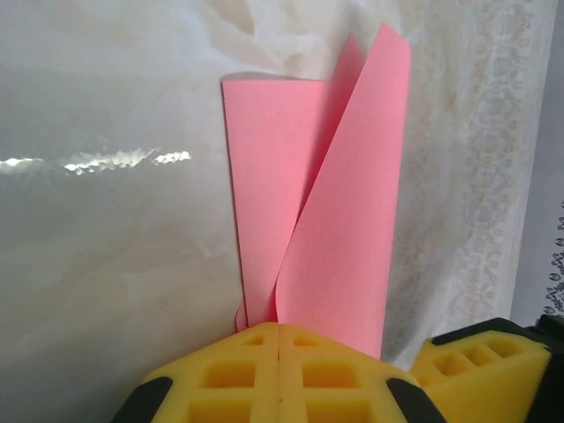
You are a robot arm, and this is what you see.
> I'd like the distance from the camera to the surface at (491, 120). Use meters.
Close to 0.259 m.
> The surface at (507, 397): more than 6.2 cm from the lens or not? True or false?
true
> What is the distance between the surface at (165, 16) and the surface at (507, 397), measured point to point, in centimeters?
Close to 14.4 cm.
